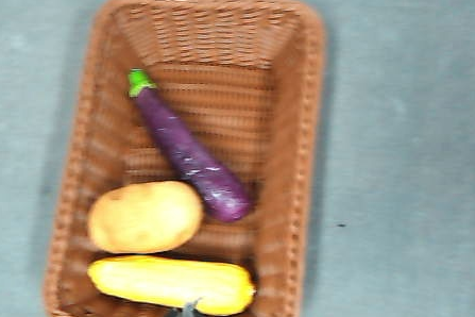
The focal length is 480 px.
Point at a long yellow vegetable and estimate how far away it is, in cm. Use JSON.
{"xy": [171, 283], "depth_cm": 37.5}
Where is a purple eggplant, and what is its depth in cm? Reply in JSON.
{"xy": [186, 153], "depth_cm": 39.4}
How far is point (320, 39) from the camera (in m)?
0.40
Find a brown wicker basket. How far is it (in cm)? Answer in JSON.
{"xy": [160, 36], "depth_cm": 43.6}
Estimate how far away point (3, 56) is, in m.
0.48
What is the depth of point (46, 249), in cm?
44.2
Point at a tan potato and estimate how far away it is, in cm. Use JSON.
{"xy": [146, 217], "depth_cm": 36.7}
